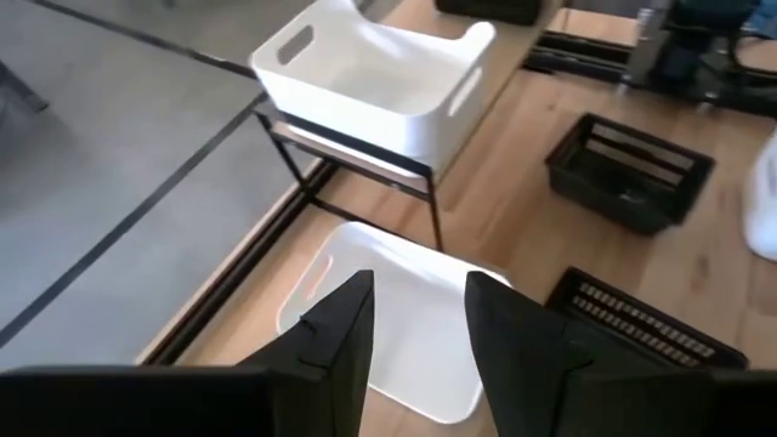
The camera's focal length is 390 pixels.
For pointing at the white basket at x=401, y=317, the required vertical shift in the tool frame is down.
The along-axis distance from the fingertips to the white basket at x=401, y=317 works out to 28 cm.
